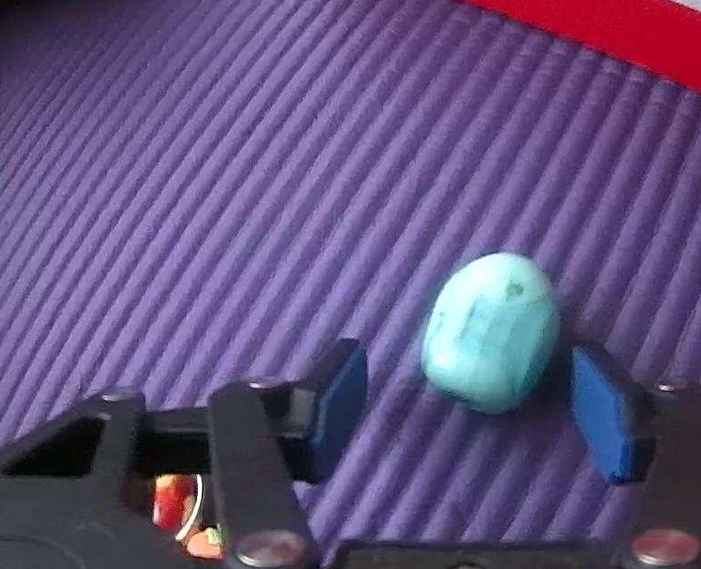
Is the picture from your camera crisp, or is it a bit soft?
It is a bit soft, with fine details slightly blurred.
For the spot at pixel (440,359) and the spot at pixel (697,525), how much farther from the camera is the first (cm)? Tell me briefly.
Around 9.9 cm, I think.
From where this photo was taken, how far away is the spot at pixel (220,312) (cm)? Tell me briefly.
Its depth is about 19.7 cm.
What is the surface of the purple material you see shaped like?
It is ribbed, with long parallel ridges running across it.
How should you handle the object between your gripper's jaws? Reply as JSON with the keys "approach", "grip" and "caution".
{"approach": "centre the open jaws around it before closing", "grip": "close slowly with gentle, even pressure from both sides", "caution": "its rounded surface could roll or slip out"}
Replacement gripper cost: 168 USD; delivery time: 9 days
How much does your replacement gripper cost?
168 USD
